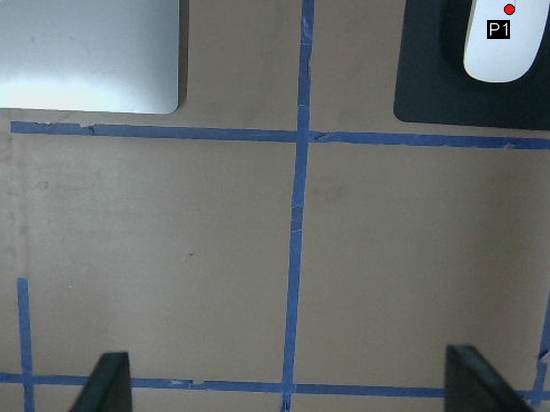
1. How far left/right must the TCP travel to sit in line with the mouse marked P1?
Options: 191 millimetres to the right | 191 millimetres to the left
191 millimetres to the right
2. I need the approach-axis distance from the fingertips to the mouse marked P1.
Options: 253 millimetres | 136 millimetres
253 millimetres
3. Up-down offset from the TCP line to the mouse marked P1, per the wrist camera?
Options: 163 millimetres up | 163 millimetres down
163 millimetres up
